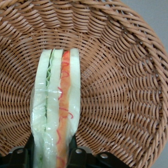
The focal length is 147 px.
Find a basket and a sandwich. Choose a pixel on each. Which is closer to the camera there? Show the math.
Basket: pixel (124, 75), depth ~ 20.8 cm
Sandwich: pixel (55, 113), depth ~ 13.7 cm
Compare the depths: 13.7 < 20.8
Closer: sandwich
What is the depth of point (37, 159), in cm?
12.7
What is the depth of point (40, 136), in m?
0.13
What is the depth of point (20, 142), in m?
0.25
